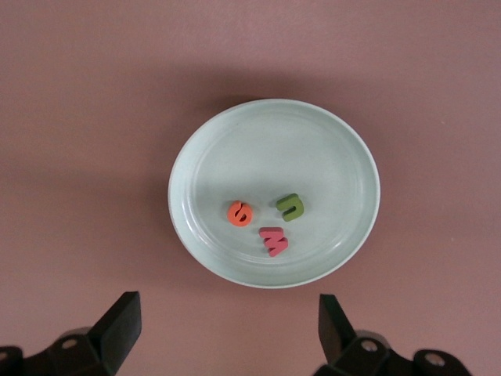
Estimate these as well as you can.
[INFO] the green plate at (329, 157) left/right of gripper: right
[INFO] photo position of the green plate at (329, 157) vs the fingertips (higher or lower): higher
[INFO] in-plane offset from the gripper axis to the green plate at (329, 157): right: 8 cm, up: 8 cm
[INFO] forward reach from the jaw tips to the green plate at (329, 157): 13 cm
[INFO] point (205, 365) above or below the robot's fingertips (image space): below
